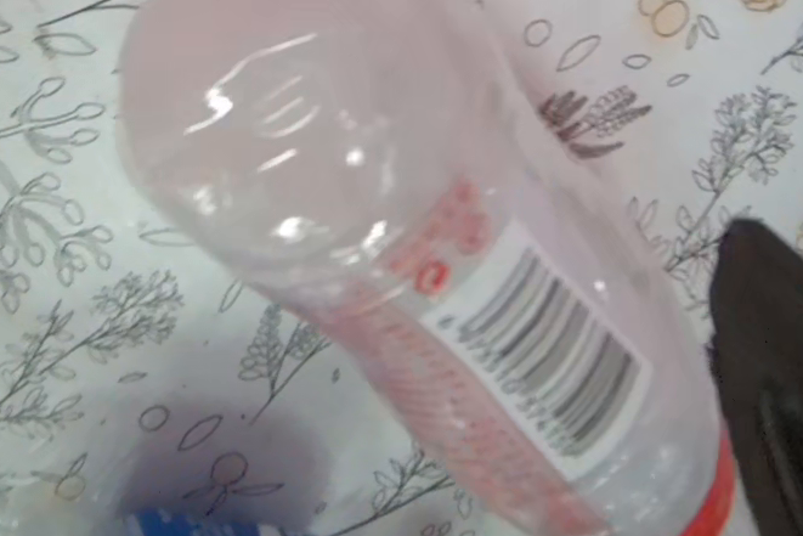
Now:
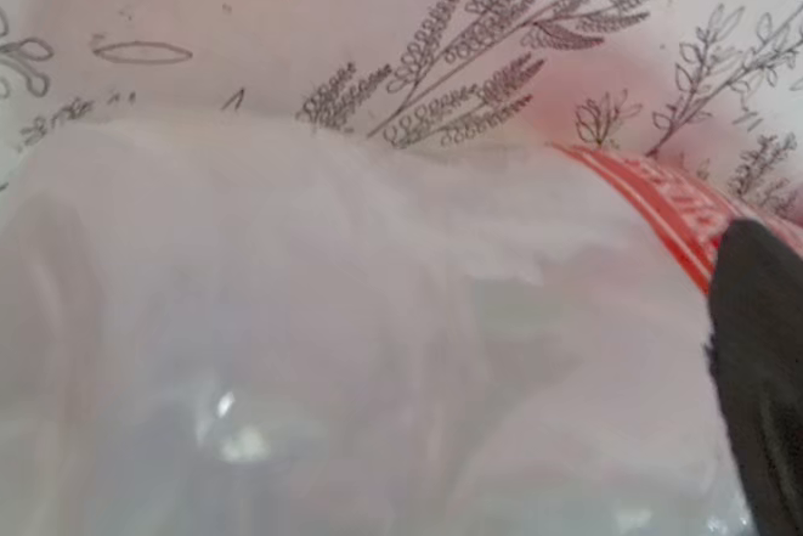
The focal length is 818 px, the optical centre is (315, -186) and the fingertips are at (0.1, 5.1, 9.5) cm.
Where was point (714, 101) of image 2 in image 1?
[661, 288]
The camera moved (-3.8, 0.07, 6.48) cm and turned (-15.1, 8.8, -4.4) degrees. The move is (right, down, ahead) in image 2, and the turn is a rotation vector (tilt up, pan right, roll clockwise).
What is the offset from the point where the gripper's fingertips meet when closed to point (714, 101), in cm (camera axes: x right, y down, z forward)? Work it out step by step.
In image 1: (661, 288)
Lens distortion: small
Corrected for the turn = (661, 288) rotated by (15.1, -8.8, 4.4) degrees = (469, 35)
Disparity in x = 469 − 714 = -245 px
Pixels from centre = 469 − 315 = 154 px
Depth = (focal length × move right − pixels from centre × move ahead) / disparity = (818 × (-3.8) − 154 × 6.48) / (-245) = (-3108.4 − 997.92) / (-245) = -4106.32 / (-245) = 16.8 cm
Right of the camera ≈ 8.2 cm
Down from the camera ≈ 5.5 cm
Offset = (right, down, depth) − fingertips = (8.2, 5.5, 16.8) − (0.1, 5.1, 9.5) = (8.1, 0.4, 7.3) cm
Is that point where the fingertips would close? no
